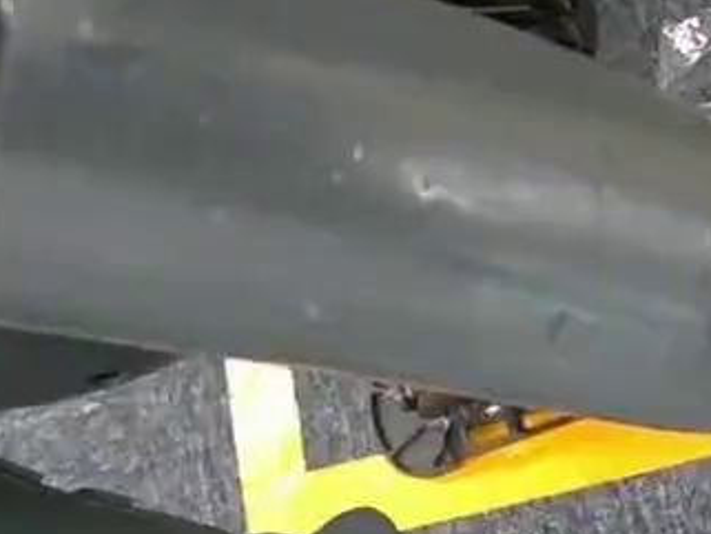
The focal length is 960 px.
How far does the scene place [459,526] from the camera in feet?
2.217

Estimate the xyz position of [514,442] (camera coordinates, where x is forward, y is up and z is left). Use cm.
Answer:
(66.2, -12.3, -11.3)

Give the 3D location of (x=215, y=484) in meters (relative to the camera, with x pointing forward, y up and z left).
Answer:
(0.792, -0.177, 0.111)

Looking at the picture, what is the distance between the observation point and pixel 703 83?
65.8 cm

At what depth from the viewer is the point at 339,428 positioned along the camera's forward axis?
0.744m

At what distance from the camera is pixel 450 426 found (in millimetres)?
681

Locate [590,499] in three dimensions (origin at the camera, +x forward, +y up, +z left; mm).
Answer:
(634, -160, -161)

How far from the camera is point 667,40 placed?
676mm

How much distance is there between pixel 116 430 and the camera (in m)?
0.853

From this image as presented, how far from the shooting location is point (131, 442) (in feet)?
2.763

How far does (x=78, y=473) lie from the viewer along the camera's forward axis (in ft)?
2.815

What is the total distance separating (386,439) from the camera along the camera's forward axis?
70.4 centimetres
